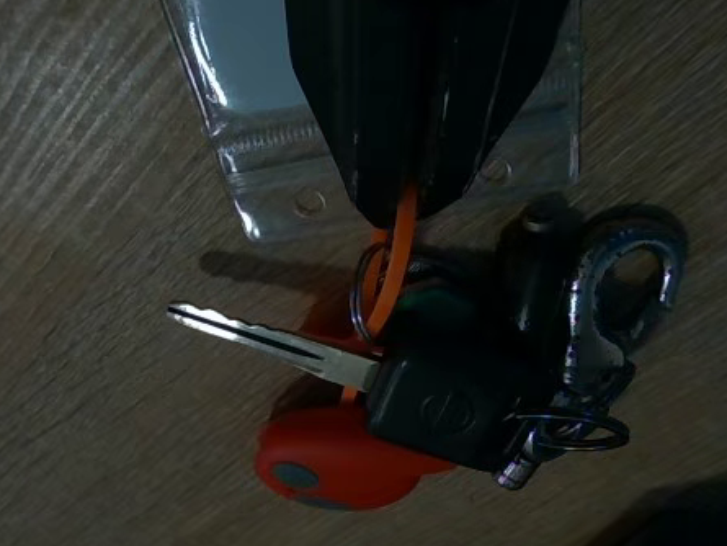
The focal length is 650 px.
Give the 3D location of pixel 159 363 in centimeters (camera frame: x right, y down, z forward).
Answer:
(-4.9, 2.2, 15.4)

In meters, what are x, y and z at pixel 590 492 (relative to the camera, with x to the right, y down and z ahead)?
(0.067, 0.065, 0.190)

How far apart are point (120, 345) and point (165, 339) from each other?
0.012 meters

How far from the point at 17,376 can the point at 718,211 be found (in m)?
0.164

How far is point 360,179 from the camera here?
8.6 cm

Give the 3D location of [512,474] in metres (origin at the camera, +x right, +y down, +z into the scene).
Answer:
(0.035, 0.048, 0.152)

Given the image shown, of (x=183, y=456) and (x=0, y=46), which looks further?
(x=183, y=456)

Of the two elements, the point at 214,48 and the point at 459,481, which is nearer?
the point at 214,48

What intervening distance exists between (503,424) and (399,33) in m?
0.091

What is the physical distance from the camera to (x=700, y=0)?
0.349 ft

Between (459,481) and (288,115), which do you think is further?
(459,481)

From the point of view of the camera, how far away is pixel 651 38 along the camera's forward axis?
4.32 inches

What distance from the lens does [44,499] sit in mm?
190

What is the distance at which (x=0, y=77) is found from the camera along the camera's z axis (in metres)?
0.111

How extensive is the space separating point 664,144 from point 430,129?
6.4 cm

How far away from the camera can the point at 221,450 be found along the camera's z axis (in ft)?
0.574

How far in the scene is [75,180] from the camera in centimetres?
12.4

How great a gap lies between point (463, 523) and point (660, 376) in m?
0.077

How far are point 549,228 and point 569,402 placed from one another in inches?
1.54

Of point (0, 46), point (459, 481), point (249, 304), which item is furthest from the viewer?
point (459, 481)

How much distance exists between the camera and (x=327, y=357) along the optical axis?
0.131 meters

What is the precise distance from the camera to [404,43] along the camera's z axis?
0.223 ft

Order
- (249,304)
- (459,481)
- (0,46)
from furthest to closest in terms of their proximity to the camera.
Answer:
(459,481) > (249,304) > (0,46)
